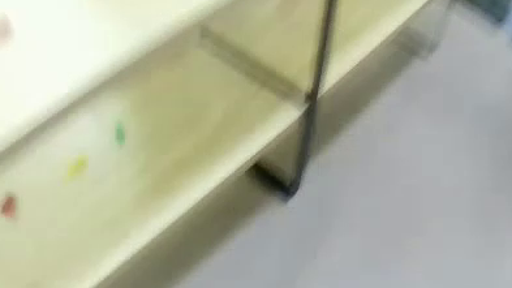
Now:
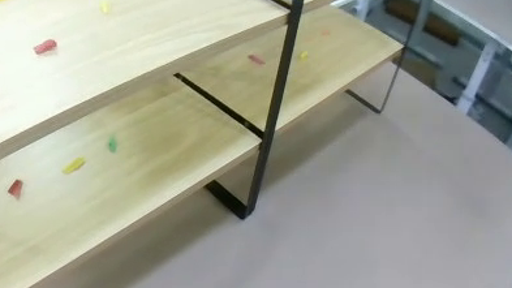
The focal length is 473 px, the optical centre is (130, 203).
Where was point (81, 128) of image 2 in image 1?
[81, 116]
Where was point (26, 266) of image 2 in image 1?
out of view
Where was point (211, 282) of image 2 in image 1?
[259, 282]
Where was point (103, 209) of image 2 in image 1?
[114, 224]
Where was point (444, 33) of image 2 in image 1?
out of view
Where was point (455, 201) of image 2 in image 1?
out of view
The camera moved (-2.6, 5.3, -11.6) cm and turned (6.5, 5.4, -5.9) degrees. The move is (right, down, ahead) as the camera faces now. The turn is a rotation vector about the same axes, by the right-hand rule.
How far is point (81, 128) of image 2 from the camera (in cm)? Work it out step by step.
In image 1: (81, 116)
Lens distortion: small
Corrected for the turn = (81, 116) rotated by (-6.5, -5.4, 5.9) degrees = (43, 163)
Disparity in x = 43 - 81 = -38 px
Pixels from centre = 43 - 130 = -87 px
Depth = (focal length × move right - pixels from centre × move ahead) / disparity = (473 × (-2.6) - (-87) × (-11.6)) / (-38) = (-1229.8 - 1009.2) / (-38) = -2239 / (-38) = 58.9 cm
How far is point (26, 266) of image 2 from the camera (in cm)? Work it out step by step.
In image 1: out of view, so can't triangulate
Estimated depth ≈ 46.5 cm
